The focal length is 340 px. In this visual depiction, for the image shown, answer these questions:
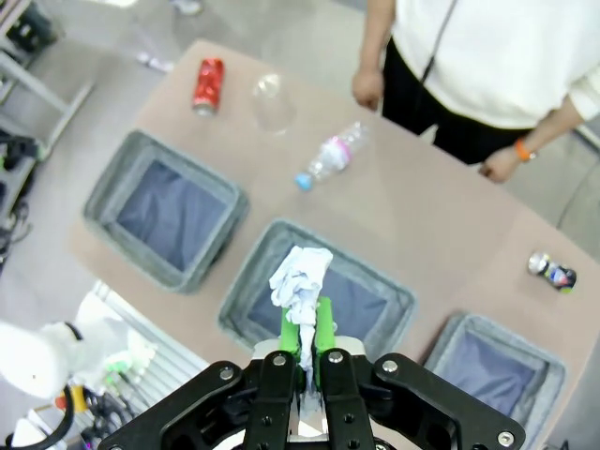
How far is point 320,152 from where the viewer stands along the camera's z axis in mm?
665

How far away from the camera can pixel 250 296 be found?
61.9 cm

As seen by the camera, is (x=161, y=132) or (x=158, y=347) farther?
(x=158, y=347)

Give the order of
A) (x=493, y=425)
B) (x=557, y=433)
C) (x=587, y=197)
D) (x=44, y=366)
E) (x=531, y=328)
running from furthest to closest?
(x=587, y=197), (x=557, y=433), (x=531, y=328), (x=44, y=366), (x=493, y=425)

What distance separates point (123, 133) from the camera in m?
1.68

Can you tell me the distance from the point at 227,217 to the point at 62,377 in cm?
42.8

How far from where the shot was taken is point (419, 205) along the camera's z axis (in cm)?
63.4

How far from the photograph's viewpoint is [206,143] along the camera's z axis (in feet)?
2.26

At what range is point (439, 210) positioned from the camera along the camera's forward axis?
2.065 feet

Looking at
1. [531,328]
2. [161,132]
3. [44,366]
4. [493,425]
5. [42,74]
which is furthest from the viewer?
[42,74]

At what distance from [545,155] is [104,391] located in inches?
86.67

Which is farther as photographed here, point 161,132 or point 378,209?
point 161,132

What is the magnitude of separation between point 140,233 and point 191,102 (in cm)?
31.2

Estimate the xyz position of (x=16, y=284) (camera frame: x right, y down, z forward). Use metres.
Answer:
(-1.768, 0.321, 1.601)

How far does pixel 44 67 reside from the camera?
1.88 meters

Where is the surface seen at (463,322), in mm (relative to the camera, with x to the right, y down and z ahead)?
(281, 152, 527)

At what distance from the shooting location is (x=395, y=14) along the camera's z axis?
57.6 cm

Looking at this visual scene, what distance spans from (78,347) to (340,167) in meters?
0.65

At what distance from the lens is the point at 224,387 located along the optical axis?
0.307 ft

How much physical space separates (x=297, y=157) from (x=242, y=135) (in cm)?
12.7

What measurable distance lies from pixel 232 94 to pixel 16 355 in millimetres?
679

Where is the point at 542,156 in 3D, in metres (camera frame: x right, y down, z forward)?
(1.345, -0.426, 1.523)

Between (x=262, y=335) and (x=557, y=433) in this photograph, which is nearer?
(x=262, y=335)
